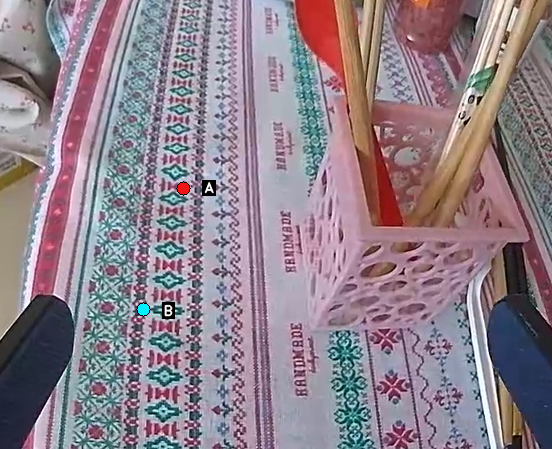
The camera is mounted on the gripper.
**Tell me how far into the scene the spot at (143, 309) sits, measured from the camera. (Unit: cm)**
24.7 cm

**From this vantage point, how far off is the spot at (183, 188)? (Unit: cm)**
29.5 cm

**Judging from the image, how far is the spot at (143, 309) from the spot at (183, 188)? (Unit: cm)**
8.2 cm

